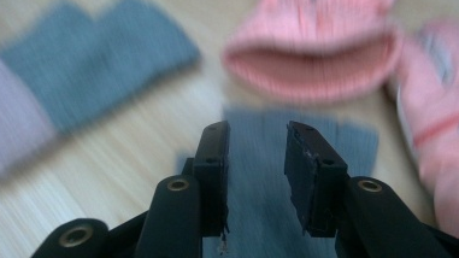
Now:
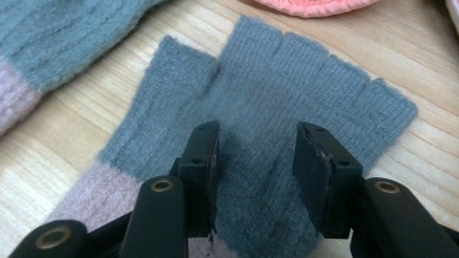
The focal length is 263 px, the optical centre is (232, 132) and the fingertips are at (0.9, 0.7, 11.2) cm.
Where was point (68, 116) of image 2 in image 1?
[80, 155]
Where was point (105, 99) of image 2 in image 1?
[112, 146]
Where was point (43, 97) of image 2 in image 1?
[62, 135]
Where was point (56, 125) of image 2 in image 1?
[68, 162]
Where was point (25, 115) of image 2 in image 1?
[45, 146]
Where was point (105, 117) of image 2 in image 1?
[110, 162]
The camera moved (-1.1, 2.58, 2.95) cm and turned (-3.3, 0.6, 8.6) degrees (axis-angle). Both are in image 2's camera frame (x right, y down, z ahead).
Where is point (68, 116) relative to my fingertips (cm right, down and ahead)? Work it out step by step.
Same point in image 1: (80, 155)
Lens distortion: small
Corrected for the turn = (80, 155) rotated by (3.3, -0.6, -8.6) degrees = (81, 163)
Parallax in y = 163 - 116 = 47 px
Pixels from centre = 163 - 132 = 31 px
Depth = (focal length * move down - pixels from centre * move ahead) / parallax = (263 * 2.58 - 31 * 2.95) / 47 = (678.54 - 91.45) / 47 = 587.09 / 47 = 12.5 cm
Right of the camera = (x - centre x) * depth / focal length = (68 - 232) * 12.5 / 263 = -7.8 cm
Down from the camera = (y - centre y) * depth / focal length = (116 - 132) * 12.5 / 263 = -0.8 cm
Offset = (right, down, depth) - fingertips = (-7.8, -0.8, 12.5) - (0.9, 0.7, 11.2) = (-8.7, -1.5, 1.3) cm
Would closing now pinch that exact spot? no
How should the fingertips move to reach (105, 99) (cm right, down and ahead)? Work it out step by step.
Same point in image 1: (112, 146)
Lens distortion: small
Corrected for the turn = (112, 146) rotated by (3.3, -0.6, -8.6) degrees = (111, 149)
Parallax in y = 149 - 99 = 50 px
Pixels from centre = 149 - 132 = 17 px
Depth = (focal length * move down - pixels from centre * move ahead) / parallax = (263 * 2.58 - 17 * 2.95) / 50 = (678.54 - 50.15) / 50 = 628.39 / 50 = 12.6 cm
Right of the camera = (x - centre x) * depth / focal length = (105 - 232) * 12.6 / 263 = -6.1 cm
Down from the camera = (y - centre y) * depth / focal length = (99 - 132) * 12.6 / 263 = -1.6 cm
Offset = (right, down, depth) - fingertips = (-6.1, -1.6, 12.6) - (0.9, 0.7, 11.2) = (-7.0, -2.3, 1.4) cm
Would closing now pinch that exact spot? no
